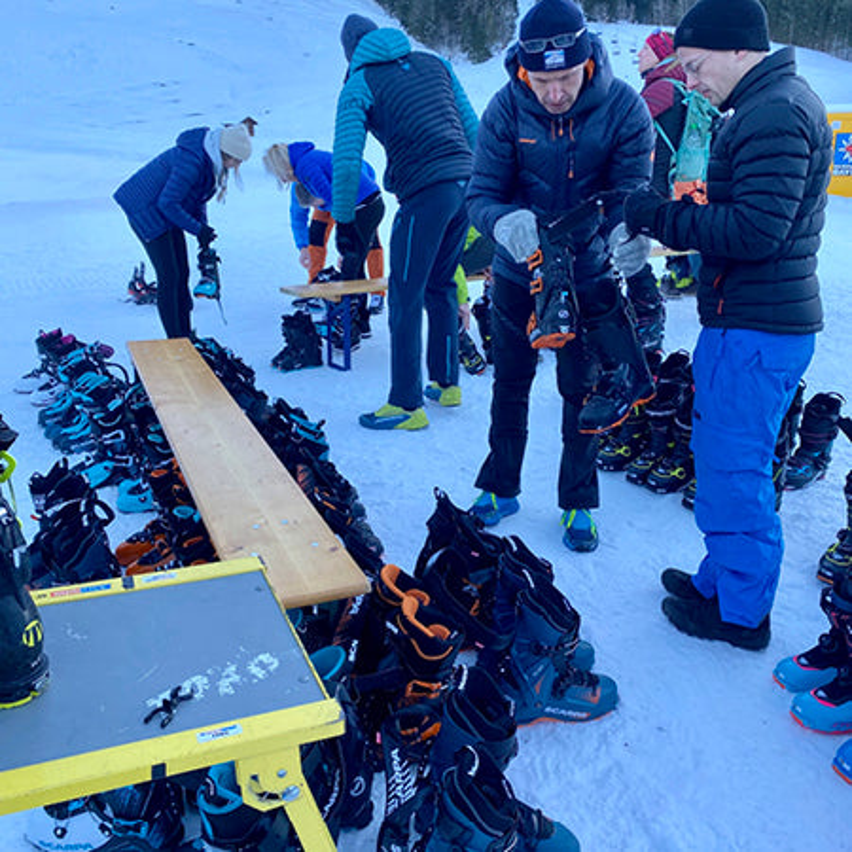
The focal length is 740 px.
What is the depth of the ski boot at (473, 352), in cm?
543.8
